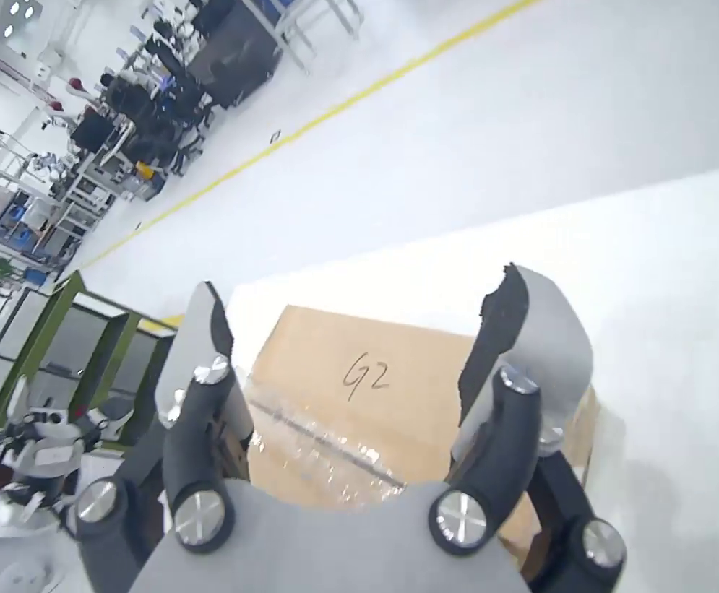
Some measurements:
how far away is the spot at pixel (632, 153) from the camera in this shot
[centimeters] 103.7 cm
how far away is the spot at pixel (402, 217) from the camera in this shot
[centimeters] 152.6 cm
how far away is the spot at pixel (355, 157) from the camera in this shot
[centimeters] 196.8 cm
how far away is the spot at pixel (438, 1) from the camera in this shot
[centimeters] 216.6 cm
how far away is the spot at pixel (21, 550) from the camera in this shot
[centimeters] 36.0 cm
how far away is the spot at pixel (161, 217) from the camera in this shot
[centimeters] 392.2 cm
